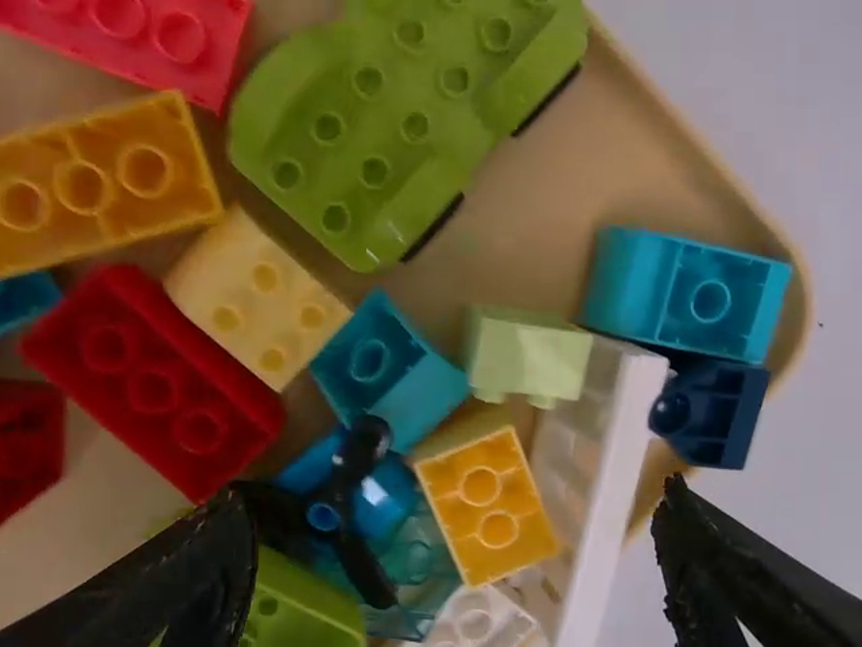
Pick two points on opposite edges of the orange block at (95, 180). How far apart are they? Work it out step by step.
True size ≈ 3.3 cm
Opposite edges: (79, 117), (113, 249)
Size in the image = √((113 - 79)² + (249 - 117)²) = 136 px
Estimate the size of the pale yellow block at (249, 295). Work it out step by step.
True size ≈ 4.5 cm
Opposite edges: (193, 244), (314, 355)
Size in the image = √((314 - 193)² + (355 - 244)²) = 164 px
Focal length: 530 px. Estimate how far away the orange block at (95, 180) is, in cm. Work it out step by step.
Depth = focal length × true size / size in the image = 530 × 3.3 / 136 = 12.9 cm
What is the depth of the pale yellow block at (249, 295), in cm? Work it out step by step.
Depth = focal length × true size / size in the image = 530 × 4.5 / 164 = 14.5 cm
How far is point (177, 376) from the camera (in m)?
0.144
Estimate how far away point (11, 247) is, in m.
0.136
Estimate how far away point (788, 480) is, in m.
0.201
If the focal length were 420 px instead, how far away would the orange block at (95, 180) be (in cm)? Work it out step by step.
Depth = focal length × true size / size in the image = 420 × 3.3 / 136 = 10.2 cm
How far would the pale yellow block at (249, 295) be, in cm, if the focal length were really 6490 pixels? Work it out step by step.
Depth = focal length × true size / size in the image = 6490 × 4.5 / 164 = 178.1 cm
